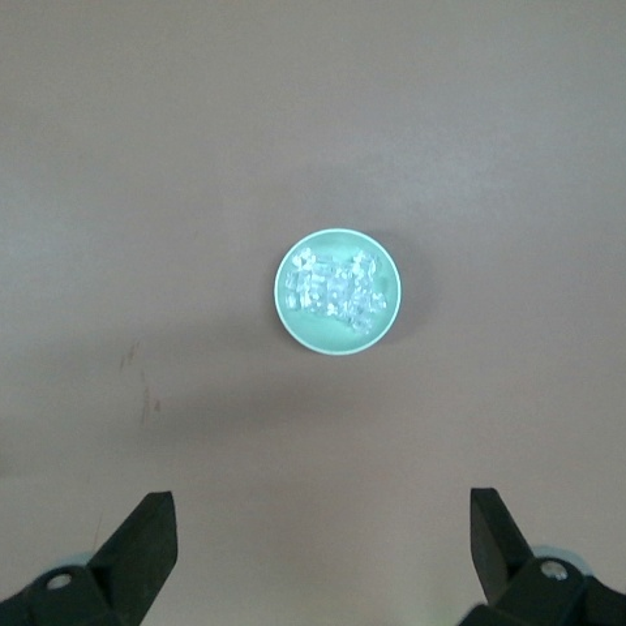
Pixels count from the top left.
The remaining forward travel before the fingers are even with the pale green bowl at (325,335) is 40.6cm.
